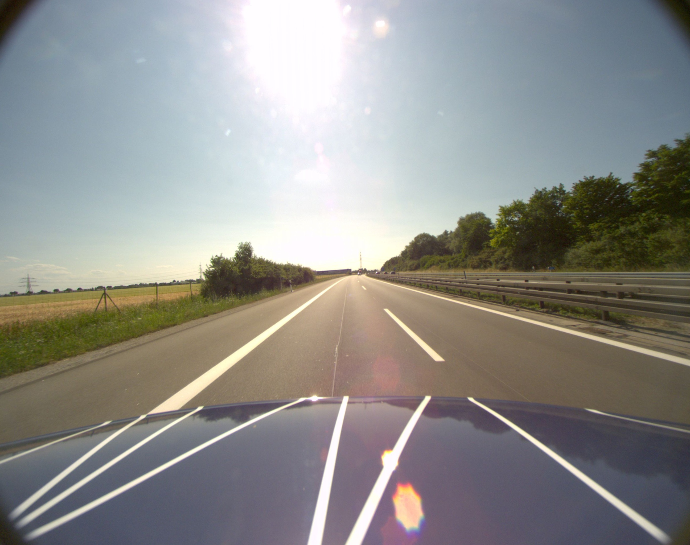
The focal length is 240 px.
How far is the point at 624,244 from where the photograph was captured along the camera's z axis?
2107 cm

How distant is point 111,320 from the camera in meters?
8.53

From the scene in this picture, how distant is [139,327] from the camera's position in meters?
7.77

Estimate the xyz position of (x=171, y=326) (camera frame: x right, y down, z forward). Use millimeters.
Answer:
(-6110, 1790, 8468)

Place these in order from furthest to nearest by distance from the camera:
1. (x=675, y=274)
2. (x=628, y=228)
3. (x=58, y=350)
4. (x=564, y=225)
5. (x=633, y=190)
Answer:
(x=564, y=225) → (x=633, y=190) → (x=628, y=228) → (x=675, y=274) → (x=58, y=350)

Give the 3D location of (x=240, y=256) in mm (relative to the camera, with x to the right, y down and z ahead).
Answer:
(-9045, -1593, 20718)

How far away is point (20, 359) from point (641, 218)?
115 feet

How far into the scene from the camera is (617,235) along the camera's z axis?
853 inches

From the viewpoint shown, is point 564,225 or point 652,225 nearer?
point 652,225

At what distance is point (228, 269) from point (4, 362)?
13.0 m

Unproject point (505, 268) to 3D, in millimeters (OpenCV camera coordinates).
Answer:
(25441, -1032, 38655)

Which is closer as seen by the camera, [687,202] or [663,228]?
[687,202]

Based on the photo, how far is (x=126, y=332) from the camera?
24.0ft

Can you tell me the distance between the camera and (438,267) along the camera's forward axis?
72385 mm

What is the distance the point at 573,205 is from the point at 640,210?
5439mm

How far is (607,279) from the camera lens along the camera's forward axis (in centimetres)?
2122

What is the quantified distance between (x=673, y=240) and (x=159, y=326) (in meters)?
32.2

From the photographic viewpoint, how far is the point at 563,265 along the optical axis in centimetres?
2751

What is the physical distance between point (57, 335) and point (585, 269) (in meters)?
36.7

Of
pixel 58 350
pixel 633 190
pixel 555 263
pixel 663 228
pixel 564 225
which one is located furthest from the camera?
pixel 564 225

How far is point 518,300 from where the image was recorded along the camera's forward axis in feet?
28.8

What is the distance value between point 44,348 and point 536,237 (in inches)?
1817

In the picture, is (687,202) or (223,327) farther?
(687,202)
